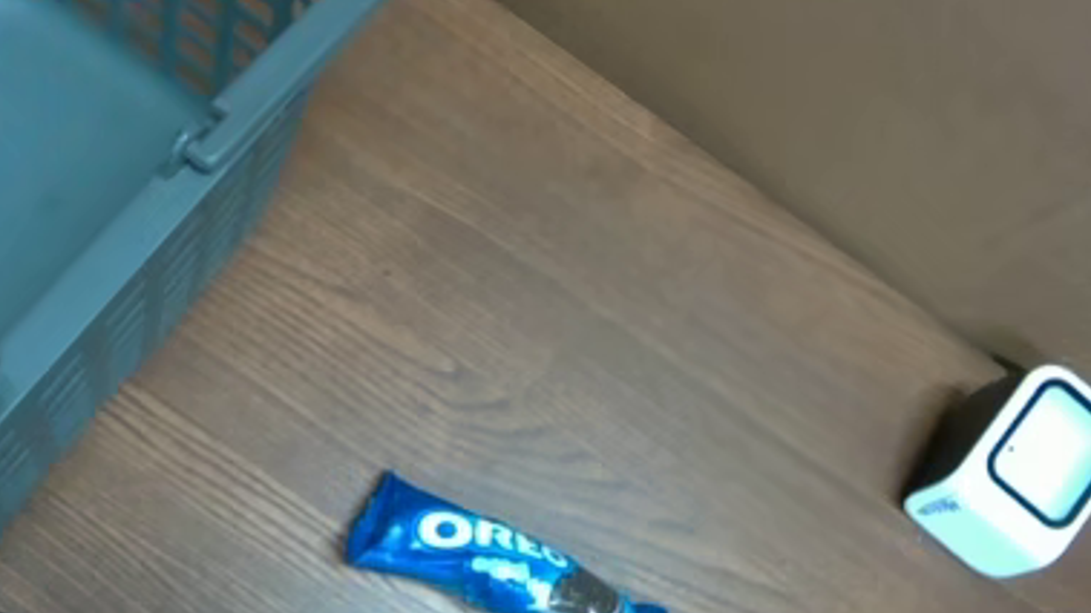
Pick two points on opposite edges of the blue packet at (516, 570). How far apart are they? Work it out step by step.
Actual size ~ 4.4 cm
Edges: (498, 611), (532, 538)
Size in pixels = sqrt((532 - 498)**2 + (611 - 538)**2) = 81 px
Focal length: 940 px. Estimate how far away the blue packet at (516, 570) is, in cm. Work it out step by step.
Distance = focal length * actual size / size in pixels = 940 * 4.4 / 81 = 51.1 cm
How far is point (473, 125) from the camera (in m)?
0.646
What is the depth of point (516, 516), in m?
0.570
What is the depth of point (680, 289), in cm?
65.5
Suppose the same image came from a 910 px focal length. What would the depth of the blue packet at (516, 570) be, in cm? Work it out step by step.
Distance = focal length * actual size / size in pixels = 910 * 4.4 / 81 = 49.4 cm
